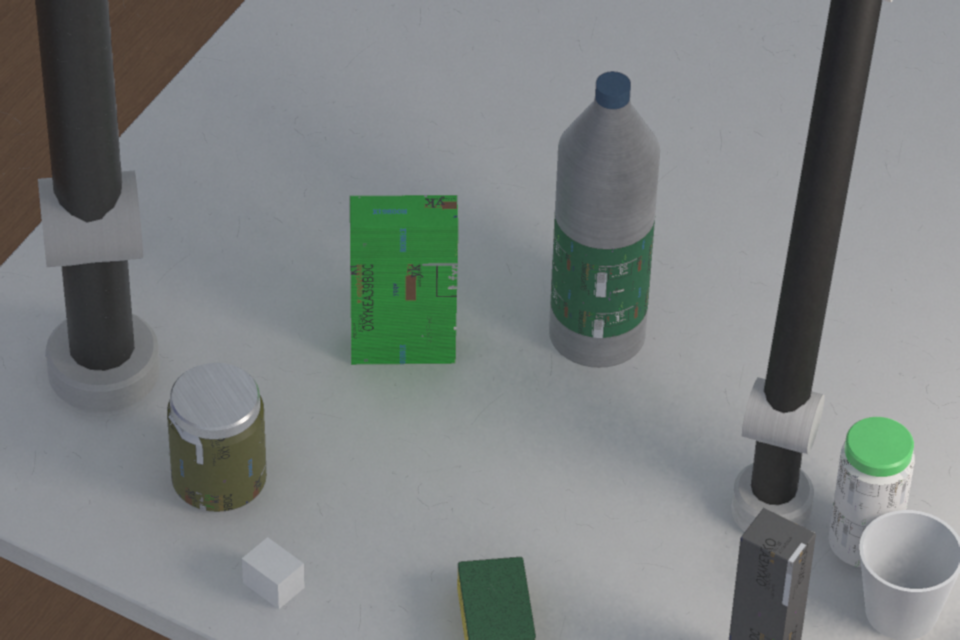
The estimated depth of the block seen at 273,573 from the camera is 3.04 meters.
The photo places the point at 791,92 at a depth of 3.49 meters.
Measured from the camera, the jar seen at 216,437 is 3.05 meters away.
The estimated depth of the bottle seen at 603,229 from the camera is 3.11 meters.
The bottle seen at 603,229 and the block seen at 273,573 are 0.41 meters apart.
The Euclidean distance from the cup seen at 907,571 to the point at 889,539 measures 0.04 meters.
